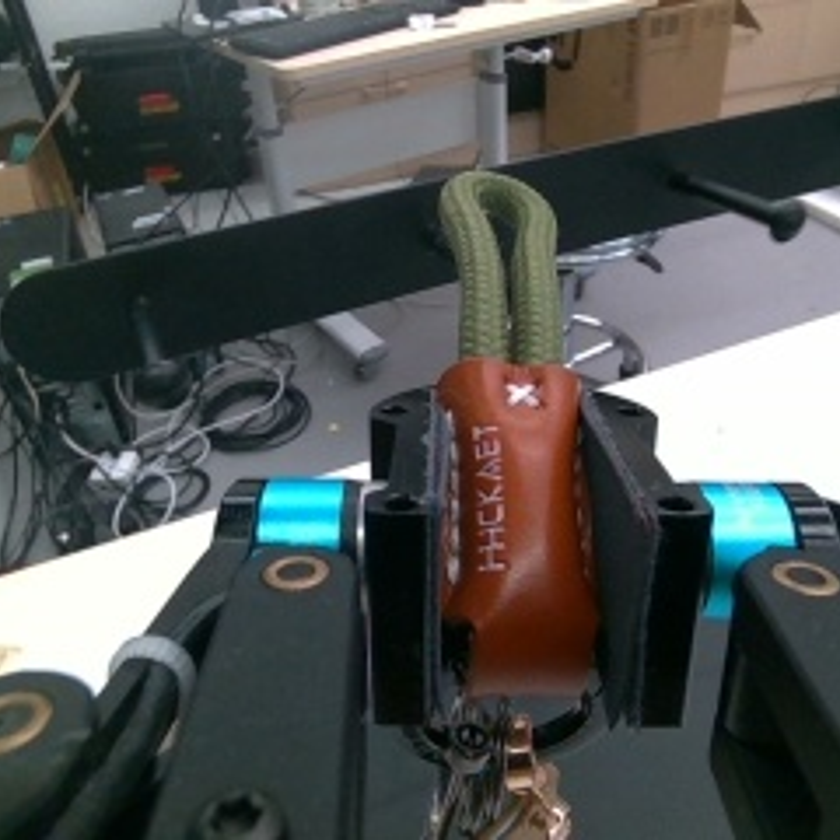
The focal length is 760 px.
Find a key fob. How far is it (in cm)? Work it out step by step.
Position in the image: (516, 526)
Opposite edges: (453, 436), (579, 434)
Span in the image = sqrt((579 - 453)^2 + (436 - 434)^2) = 126 px
True span: about 1.6 cm
Distance from the camera = focal length * true span / span in the image = 760 * 1.6 / 126 = 9.7 cm
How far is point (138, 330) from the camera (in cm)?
15.9
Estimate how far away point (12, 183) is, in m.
2.006
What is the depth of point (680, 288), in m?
1.940
